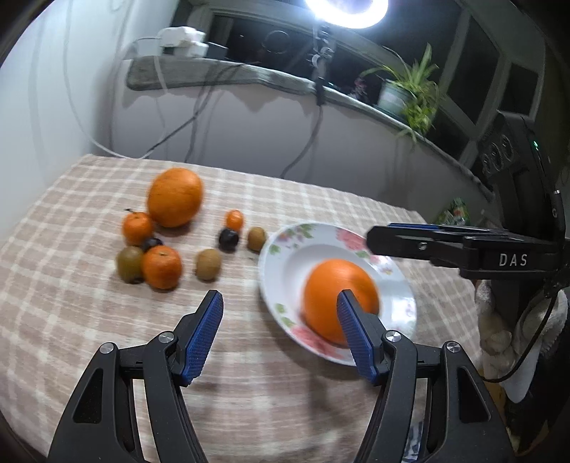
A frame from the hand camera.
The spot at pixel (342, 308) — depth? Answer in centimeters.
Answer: 10.8 cm.
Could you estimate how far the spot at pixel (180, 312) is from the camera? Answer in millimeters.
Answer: 166 mm.
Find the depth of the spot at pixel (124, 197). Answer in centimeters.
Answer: 24.4 cm.
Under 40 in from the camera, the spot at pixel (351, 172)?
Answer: Yes.
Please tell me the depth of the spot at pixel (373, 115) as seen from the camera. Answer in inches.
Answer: 18.3 in.
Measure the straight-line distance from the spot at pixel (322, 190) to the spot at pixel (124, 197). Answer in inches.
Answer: 13.7 in.
